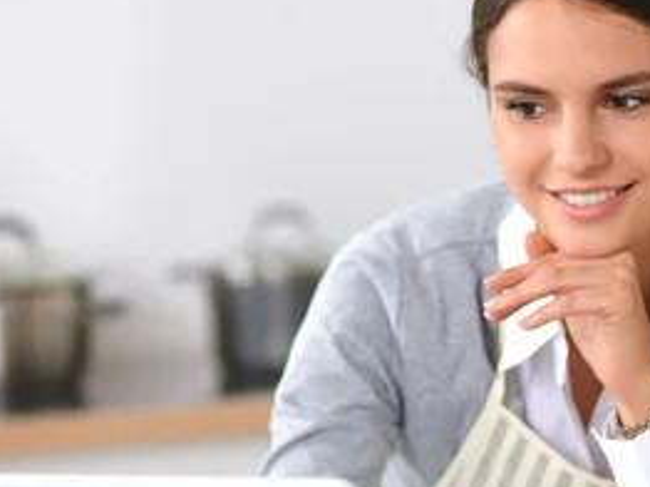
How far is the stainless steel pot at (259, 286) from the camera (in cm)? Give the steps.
Edge pixels: (297, 202), (225, 394)
Physical span: about 20.4 cm
Apparent span = sqrt((297 - 225)^2 + (394 - 202)^2) = 205 px
Focal length: about 4040 px
Depth = focal length * physical span / apparent span = 4040 * 20.4 / 205 = 402.0 cm
